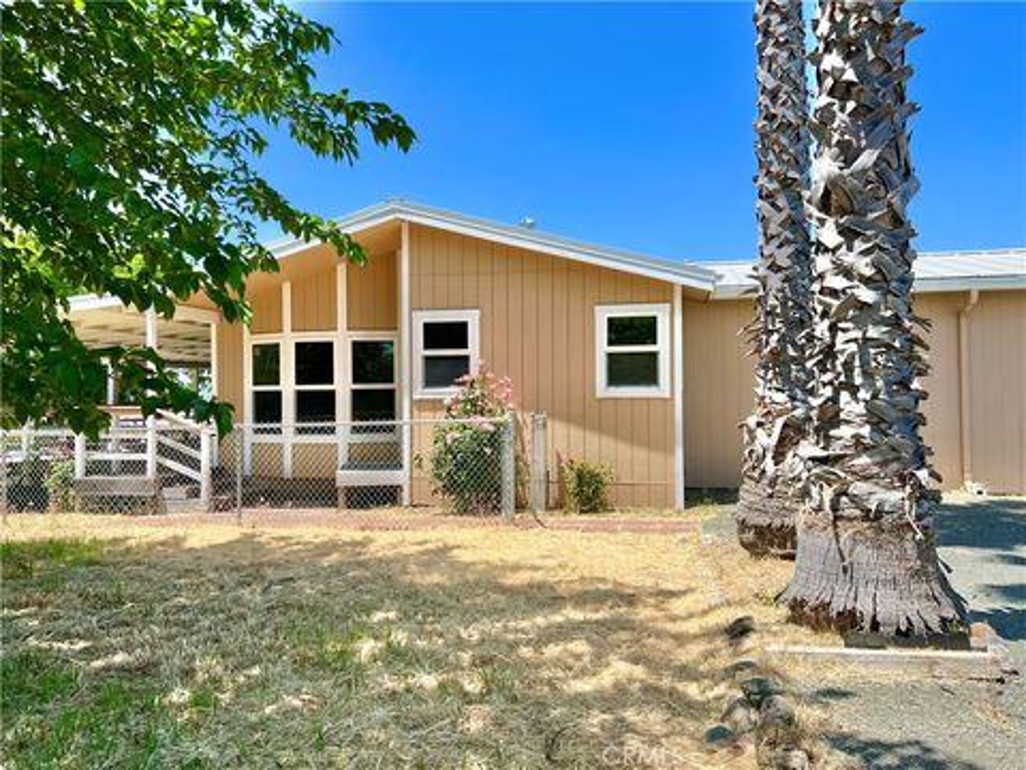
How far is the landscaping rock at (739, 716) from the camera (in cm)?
265.6
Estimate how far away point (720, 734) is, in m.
2.56
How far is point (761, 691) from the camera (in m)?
2.84
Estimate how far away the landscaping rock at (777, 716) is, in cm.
253.3
